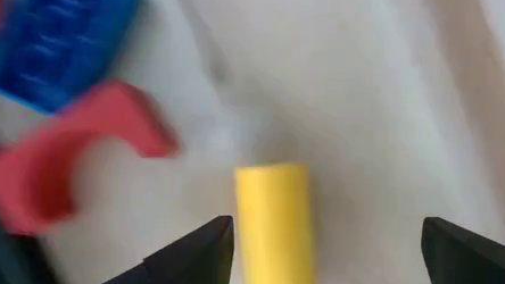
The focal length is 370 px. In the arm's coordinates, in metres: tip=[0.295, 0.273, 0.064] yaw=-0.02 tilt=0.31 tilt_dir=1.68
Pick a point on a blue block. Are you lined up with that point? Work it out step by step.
Blue block: at (61, 31)
Spot straight below the gripper: (322, 201)
Offset right in the picture ≈ -0.101 m
Offset up in the picture ≈ 0.070 m
Picture right, in the arm's axes = (cos(yaw), sin(yaw)) = (cos(-0.02), sin(-0.02)) = (1.000, -0.020)
Picture up, in the arm's axes = (-sin(yaw), cos(yaw)) = (0.020, 1.000)
Move = offset right × picture right + offset up × picture up = -0.101 × (1.000, -0.020) + 0.070 × (0.020, 1.000) = (-0.100, 0.072) m
Target = tip + move = (0.295, 0.273) + (-0.100, 0.072) = (0.195, 0.345) m
Distance to move = √((-0.100)² + 0.072²) = 0.123 m
Lined up (within 0.02 m)? 0.123 ≥ 0.02, so no
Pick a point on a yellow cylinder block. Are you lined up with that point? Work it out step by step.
Yellow cylinder block: at (272, 185)
Spot straight below the gripper: (322, 201)
Offset right in the picture ≈ -0.020 m
Offset up in the picture ≈ 0.010 m
Picture right, in the arm's axes = (cos(yaw), sin(yaw)) = (cos(-0.02), sin(-0.02)) = (1.000, -0.020)
Picture up, in the arm's axes = (-sin(yaw), cos(yaw)) = (0.020, 1.000)
Move = offset right × picture right + offset up × picture up = -0.020 × (1.000, -0.020) + 0.010 × (0.020, 1.000) = (-0.020, 0.010) m
Target = tip + move = (0.295, 0.273) + (-0.020, 0.010) = (0.275, 0.283) m
Distance to move = √((-0.020)² + 0.010²) = 0.022 m
Lined up (within 0.02 m)? 0.022 ≥ 0.02, so no
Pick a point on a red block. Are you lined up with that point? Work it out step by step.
Red block: at (22, 173)
Spot straight below the gripper: (322, 201)
Offset right in the picture ≈ -0.110 m
Offset up in the picture ≈ 0.016 m
Picture right, in the arm's axes = (cos(yaw), sin(yaw)) = (cos(-0.02), sin(-0.02)) = (1.000, -0.020)
Picture up, in the arm's axes = (-sin(yaw), cos(yaw)) = (0.020, 1.000)
Move = offset right × picture right + offset up × picture up = -0.110 × (1.000, -0.020) + 0.016 × (0.020, 1.000) = (-0.110, 0.018) m
Target = tip + move = (0.295, 0.273) + (-0.110, 0.018) = (0.185, 0.291) m
Distance to move = √((-0.110)² + 0.018²) = 0.111 m
Lined up (within 0.02 m)? 0.111 ≥ 0.02, so no
